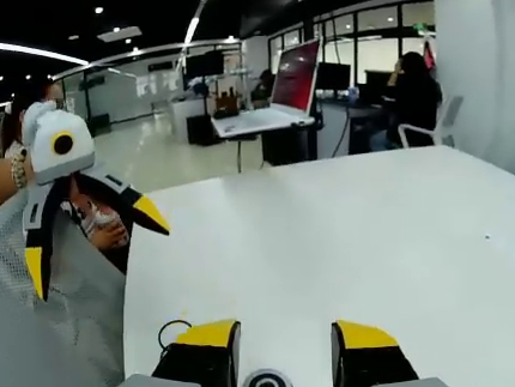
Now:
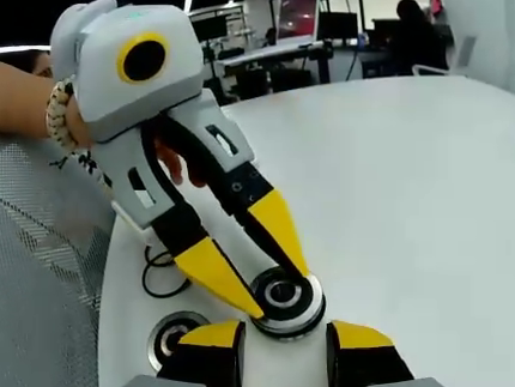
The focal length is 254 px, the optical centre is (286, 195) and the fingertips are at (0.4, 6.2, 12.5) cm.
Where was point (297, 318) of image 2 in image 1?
out of view
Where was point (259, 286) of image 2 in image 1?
[251, 383]
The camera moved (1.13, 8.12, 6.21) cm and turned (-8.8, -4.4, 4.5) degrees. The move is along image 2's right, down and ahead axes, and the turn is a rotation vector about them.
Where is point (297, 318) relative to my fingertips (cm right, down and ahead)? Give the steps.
In image 1: out of view, so can't triangulate
Estimated depth ≈ 11.4 cm
Right of the camera ≈ 0.6 cm
Down from the camera ≈ 6.0 cm
From the fingertips = (right, down, depth) − fingertips = (0.6, 6.0, 11.4) − (0.4, 6.2, 12.5) = (0.2, -0.2, -1.1) cm
Would the fingertips close on that exact spot? yes
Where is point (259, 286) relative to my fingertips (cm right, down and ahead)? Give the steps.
In image 1: (251, 383)
Lens distortion: too large to triangulate
Estimated depth ≈ 13.1 cm
Right of the camera ≈ -1.5 cm
Down from the camera ≈ 4.9 cm
From the fingertips = (right, down, depth) − fingertips = (-1.5, 4.9, 13.1) − (0.4, 6.2, 12.5) = (-1.9, -1.3, 0.6) cm
Would the fingertips close on that exact spot? maybe
